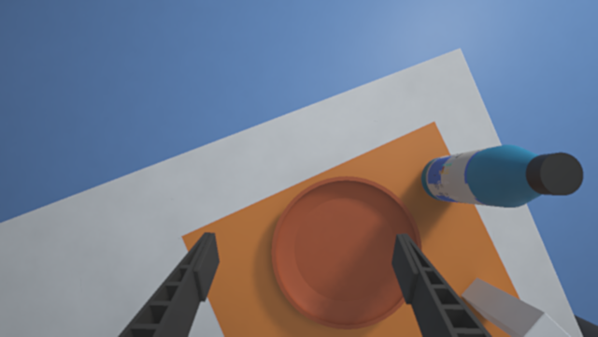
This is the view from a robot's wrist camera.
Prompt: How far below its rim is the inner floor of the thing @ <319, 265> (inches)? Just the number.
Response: 0.5

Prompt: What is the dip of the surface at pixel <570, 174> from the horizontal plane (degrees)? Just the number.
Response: 0

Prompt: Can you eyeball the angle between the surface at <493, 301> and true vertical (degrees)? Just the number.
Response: 0

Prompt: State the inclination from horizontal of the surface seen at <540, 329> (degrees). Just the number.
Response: 0

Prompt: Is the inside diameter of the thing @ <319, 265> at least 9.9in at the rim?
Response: No

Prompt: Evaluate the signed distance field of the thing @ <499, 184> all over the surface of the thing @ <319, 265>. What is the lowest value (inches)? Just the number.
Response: 1.4

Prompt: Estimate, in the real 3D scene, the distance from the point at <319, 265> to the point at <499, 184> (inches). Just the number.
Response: 8.2

